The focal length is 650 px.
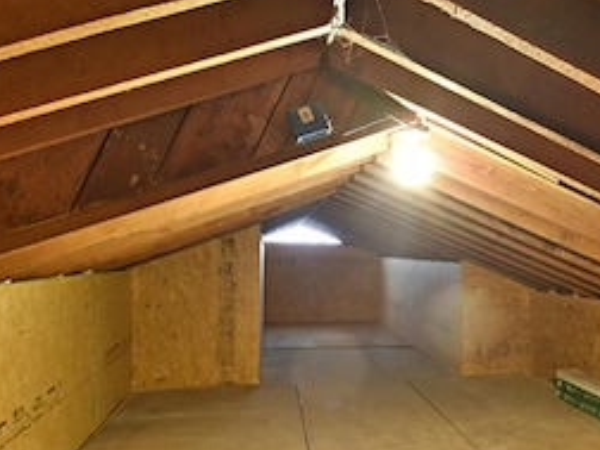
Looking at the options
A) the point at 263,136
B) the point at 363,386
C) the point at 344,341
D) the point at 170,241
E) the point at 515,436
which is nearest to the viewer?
the point at 263,136

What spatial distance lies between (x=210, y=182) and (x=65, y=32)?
0.96m

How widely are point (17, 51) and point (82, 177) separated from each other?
918mm

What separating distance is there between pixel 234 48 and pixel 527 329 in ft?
16.5

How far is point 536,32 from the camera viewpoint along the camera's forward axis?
1.33 meters

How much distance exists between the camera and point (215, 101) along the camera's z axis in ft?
7.55

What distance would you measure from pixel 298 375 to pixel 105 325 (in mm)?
2065

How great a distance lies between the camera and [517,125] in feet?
6.54

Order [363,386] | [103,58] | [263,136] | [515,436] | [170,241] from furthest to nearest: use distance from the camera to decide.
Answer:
[363,386] → [170,241] → [515,436] → [263,136] → [103,58]

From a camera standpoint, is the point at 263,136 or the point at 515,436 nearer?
the point at 263,136

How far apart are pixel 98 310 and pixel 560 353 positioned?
3.79 meters

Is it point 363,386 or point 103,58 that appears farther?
point 363,386

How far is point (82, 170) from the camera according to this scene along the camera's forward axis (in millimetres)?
2180

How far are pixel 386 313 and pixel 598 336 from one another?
5.02 m

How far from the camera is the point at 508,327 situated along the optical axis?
5885 mm

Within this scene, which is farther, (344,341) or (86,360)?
(344,341)

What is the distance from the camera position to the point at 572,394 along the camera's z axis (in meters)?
4.63

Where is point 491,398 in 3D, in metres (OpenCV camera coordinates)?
(1.55, 1.42, 4.99)

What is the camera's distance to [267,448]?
413cm

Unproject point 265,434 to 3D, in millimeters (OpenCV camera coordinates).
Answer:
(-192, 1407, 4433)

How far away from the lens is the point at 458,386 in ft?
18.0

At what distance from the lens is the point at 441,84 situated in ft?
6.47

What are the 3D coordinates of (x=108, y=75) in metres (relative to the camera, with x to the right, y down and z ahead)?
(-0.39, -0.32, 1.63)
